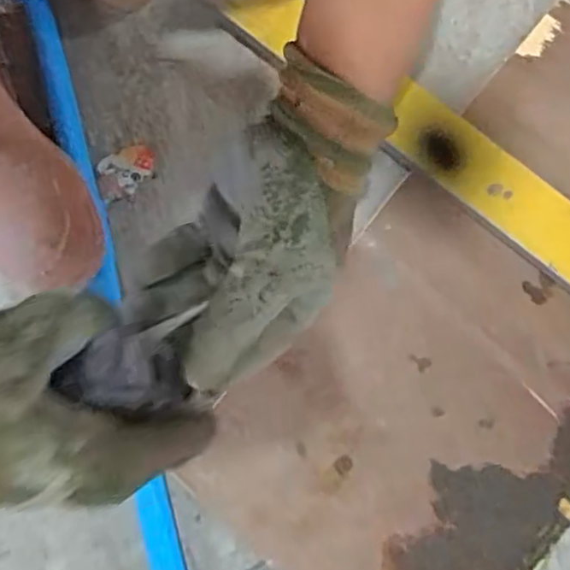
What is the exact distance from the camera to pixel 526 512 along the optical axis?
0.455m

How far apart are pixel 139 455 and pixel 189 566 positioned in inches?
6.76

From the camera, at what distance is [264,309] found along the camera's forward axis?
0.314 metres

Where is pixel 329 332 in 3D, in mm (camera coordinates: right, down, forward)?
(33, 30, 473)

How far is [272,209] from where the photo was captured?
0.304 metres

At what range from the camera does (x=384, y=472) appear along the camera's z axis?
1.524 feet

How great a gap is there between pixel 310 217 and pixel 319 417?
8.09 inches

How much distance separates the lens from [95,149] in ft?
1.641

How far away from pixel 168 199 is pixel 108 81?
106mm

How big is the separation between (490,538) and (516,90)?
0.319 metres

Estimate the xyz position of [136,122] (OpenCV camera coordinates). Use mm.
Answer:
(-112, -128, 503)

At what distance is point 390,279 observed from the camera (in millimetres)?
473

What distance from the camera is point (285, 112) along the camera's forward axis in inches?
12.31

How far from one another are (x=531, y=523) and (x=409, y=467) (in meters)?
0.088

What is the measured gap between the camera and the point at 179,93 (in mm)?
504

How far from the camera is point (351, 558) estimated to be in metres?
0.465

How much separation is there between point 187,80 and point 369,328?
237 millimetres

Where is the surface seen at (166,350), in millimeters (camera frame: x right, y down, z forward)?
(-58, 29, 349)
